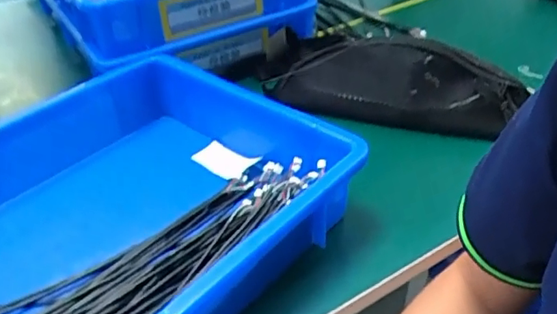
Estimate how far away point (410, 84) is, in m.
0.55
